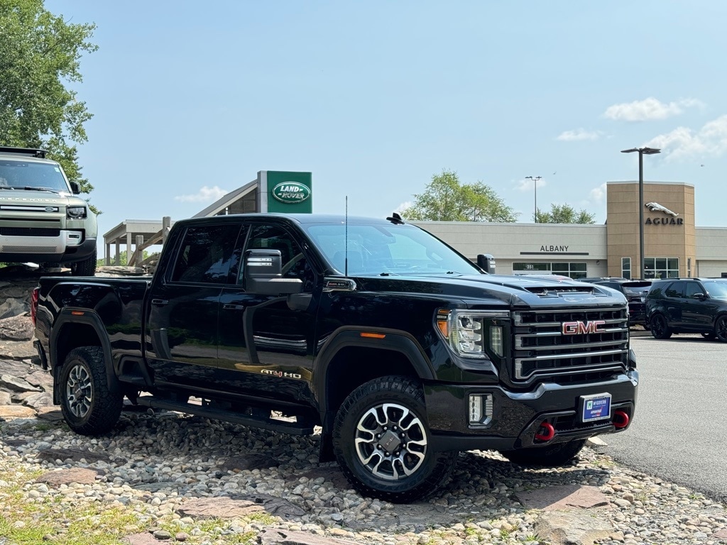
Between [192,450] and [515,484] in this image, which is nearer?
[515,484]

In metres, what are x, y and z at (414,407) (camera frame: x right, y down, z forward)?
(0.33, 0.88, 5.80)

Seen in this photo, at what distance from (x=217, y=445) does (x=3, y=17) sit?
88.9 feet

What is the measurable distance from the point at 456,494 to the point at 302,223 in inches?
92.7

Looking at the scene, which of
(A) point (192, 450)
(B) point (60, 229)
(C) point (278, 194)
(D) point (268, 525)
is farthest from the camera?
(C) point (278, 194)

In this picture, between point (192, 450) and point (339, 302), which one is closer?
point (339, 302)

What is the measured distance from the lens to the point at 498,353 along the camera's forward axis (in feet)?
18.5

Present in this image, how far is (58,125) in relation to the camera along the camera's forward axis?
33.6m

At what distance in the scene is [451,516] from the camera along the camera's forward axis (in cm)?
573

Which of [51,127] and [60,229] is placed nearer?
[60,229]

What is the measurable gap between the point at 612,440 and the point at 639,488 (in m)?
1.90

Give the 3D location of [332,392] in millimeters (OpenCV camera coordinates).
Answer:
(-220, 853, 6363)

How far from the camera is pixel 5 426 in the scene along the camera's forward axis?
29.8ft

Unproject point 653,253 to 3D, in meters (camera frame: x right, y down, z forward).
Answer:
(19.32, -1.25, 59.47)

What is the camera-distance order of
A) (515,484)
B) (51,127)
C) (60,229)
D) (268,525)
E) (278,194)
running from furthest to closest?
1. (51,127)
2. (278,194)
3. (60,229)
4. (515,484)
5. (268,525)

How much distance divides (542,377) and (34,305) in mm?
5822

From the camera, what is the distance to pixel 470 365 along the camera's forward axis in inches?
221

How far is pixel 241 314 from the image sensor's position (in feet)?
22.6

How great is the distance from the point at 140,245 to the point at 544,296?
68.8ft

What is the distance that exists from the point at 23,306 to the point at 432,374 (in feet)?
36.1

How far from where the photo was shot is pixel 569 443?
708cm

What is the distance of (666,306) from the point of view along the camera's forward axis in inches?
936

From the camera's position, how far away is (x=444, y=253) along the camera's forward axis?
7.48 meters
